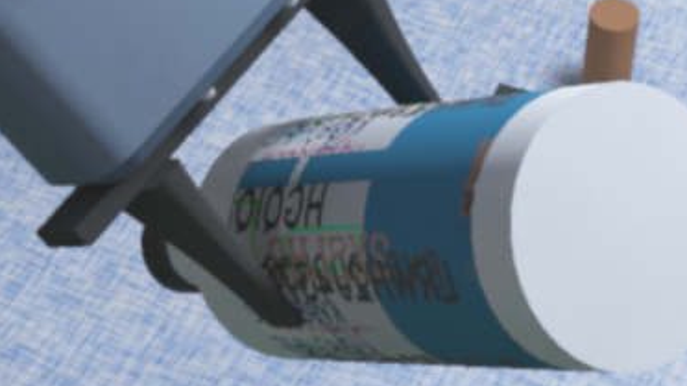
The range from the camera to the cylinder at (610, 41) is 102.8 cm.
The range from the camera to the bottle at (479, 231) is 52.8 cm.
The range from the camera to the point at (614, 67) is 103.9 cm.
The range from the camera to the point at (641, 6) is 110.5 cm.
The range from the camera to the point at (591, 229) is 52.9 cm.
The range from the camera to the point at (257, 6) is 58.4 cm.
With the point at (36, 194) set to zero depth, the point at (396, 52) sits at -39.7 cm.
